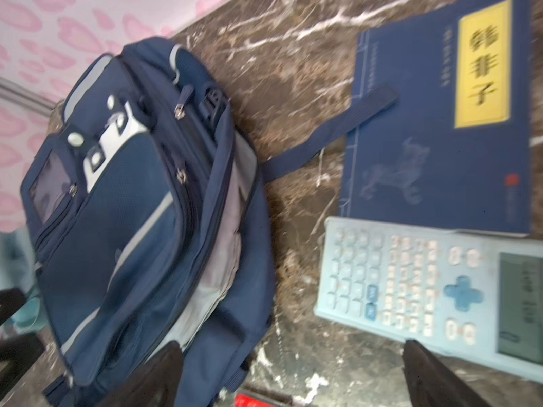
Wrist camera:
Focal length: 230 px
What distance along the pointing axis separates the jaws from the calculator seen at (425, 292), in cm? 5.7cm.
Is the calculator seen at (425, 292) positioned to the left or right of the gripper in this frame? Right.
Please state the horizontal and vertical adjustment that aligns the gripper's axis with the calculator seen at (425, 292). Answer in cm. 9.9cm to the right, 3.9cm down.
